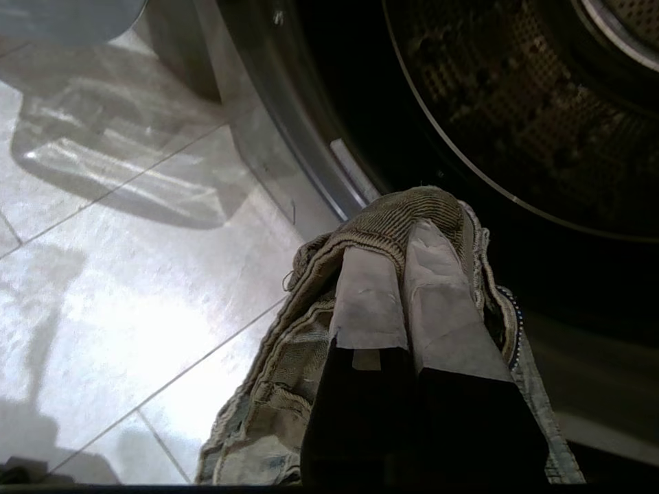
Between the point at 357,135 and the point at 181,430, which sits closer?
the point at 357,135

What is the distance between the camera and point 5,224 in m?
0.78

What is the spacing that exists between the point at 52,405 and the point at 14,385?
6.7cm

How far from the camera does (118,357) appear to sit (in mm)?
748

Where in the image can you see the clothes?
(276, 383)

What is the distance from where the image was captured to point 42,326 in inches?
29.46

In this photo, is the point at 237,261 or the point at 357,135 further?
the point at 237,261

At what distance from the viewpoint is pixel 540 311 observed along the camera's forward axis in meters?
0.39

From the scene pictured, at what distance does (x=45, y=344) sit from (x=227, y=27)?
0.59 m

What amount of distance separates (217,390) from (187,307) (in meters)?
0.15

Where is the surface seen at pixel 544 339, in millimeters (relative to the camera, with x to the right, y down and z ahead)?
(201, 86, 396)

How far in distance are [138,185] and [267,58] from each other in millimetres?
453

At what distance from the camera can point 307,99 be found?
19.39 inches

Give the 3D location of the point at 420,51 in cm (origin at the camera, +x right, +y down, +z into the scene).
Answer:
(10.2, -21.6, 48.2)

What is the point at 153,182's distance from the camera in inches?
32.57

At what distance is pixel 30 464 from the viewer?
2.290 feet

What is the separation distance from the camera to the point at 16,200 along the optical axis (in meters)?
0.80
